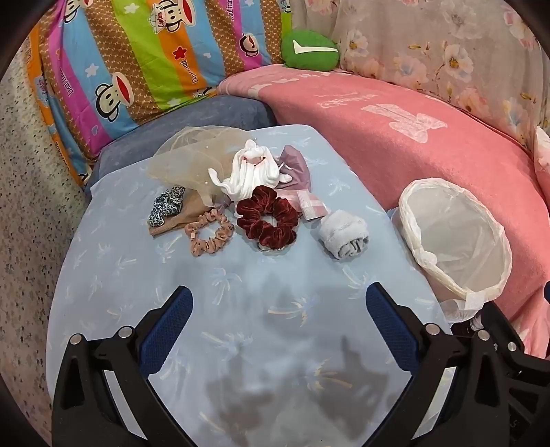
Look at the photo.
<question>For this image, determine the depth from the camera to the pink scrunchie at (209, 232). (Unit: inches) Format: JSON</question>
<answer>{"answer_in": 12.0}</answer>
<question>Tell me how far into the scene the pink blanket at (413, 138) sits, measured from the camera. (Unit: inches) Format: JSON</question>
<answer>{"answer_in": 15.2}</answer>
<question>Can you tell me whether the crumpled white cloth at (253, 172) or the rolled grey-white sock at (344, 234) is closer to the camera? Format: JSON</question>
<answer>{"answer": "rolled grey-white sock"}</answer>
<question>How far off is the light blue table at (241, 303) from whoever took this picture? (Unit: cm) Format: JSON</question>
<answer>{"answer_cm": 23.1}</answer>
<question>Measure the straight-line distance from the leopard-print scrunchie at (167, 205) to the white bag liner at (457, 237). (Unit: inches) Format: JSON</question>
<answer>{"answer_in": 22.9}</answer>
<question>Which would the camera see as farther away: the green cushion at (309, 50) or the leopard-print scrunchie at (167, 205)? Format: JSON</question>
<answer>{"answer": "green cushion"}</answer>
